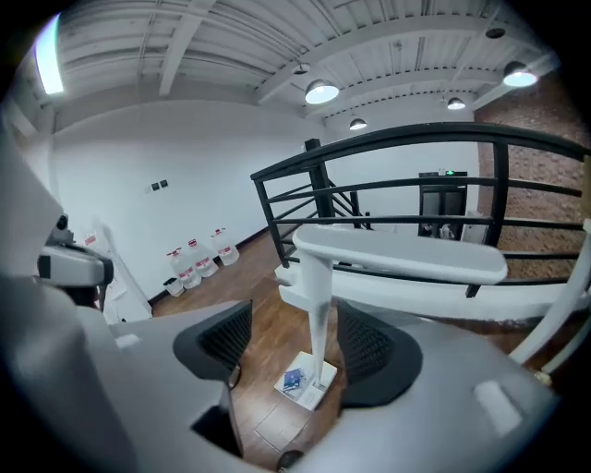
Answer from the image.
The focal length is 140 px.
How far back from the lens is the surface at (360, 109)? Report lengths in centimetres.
approx. 388.5 cm
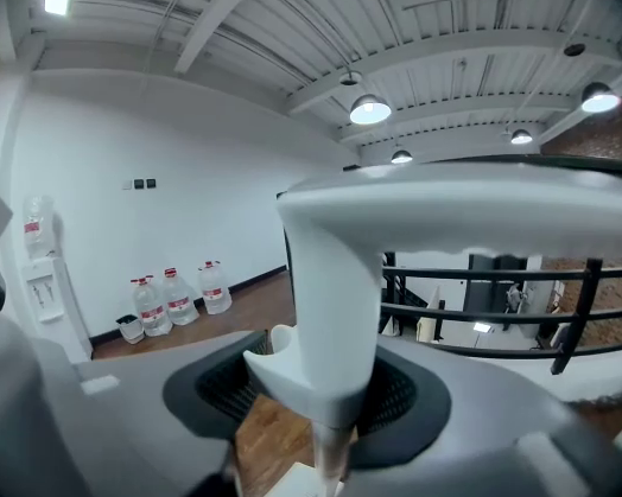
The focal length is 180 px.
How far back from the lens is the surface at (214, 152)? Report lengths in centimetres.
approx. 185.3 cm
